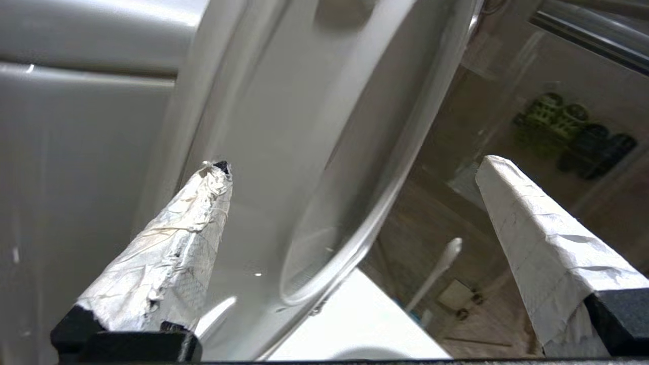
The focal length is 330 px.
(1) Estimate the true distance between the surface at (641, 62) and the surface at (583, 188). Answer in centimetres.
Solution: 46.4 centimetres
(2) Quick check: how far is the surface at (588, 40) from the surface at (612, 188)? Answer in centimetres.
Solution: 55.3 centimetres
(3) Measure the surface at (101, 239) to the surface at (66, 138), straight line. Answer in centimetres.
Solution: 7.4 centimetres
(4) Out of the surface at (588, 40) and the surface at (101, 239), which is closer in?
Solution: The surface at (101, 239)
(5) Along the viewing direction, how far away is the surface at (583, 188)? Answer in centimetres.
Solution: 126.6 centimetres
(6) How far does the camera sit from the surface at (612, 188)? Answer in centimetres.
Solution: 121.2 centimetres
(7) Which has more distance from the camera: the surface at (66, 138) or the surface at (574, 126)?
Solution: The surface at (574, 126)
